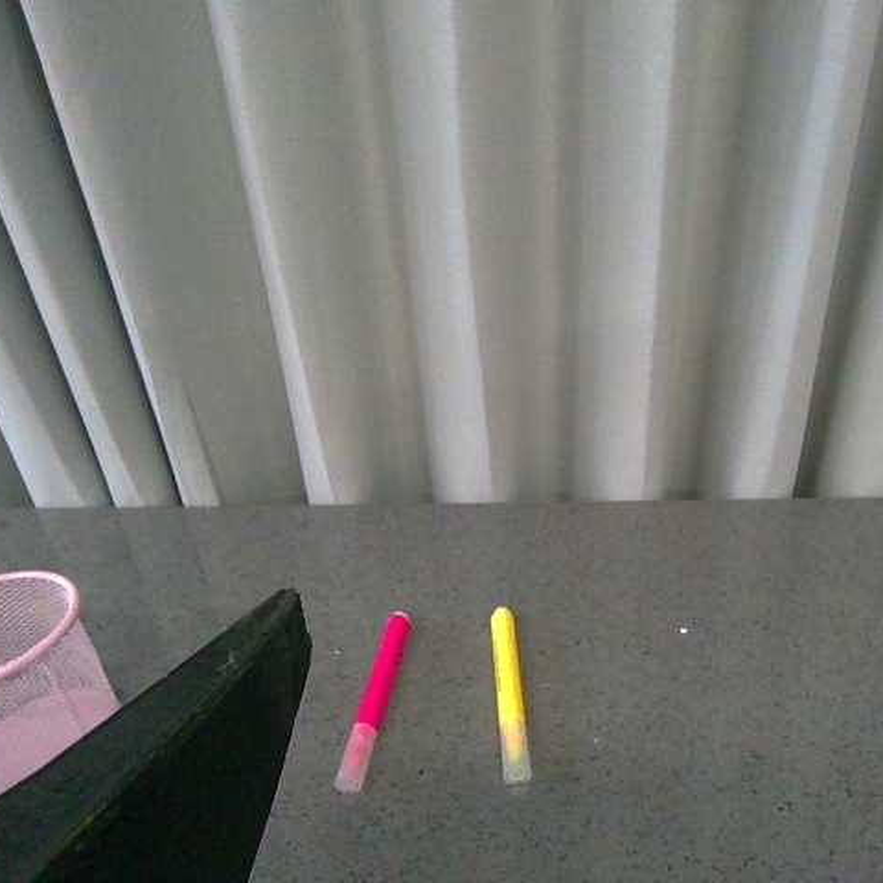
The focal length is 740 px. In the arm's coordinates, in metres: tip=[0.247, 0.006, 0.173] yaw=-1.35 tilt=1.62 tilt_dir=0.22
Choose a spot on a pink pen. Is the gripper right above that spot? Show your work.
Pink pen: pixel (354, 768)
Spot straight below the gripper: below the picture
Offset right in the picture ≈ -0.120 m
Offset up in the picture ≈ 0.205 m
Picture right, in the arm's axes = (cos(yaw), sin(yaw)) = (cos(-1.35), sin(-1.35)) = (0.219, -0.976)
Picture up, in the arm's axes = (-sin(yaw), cos(yaw)) = (0.976, 0.219)
Move = offset right × picture right + offset up × picture up = -0.120 × (0.219, -0.976) + 0.205 × (0.976, 0.219) = (0.174, 0.162) m
Goal = tip + move = (0.247, 0.006) + (0.174, 0.162) = (0.421, 0.168) m
Length of the move = √(0.174² + 0.162²) = 0.238 m
Lined up (within 0.02 m)? 0.238 ≥ 0.02, so no
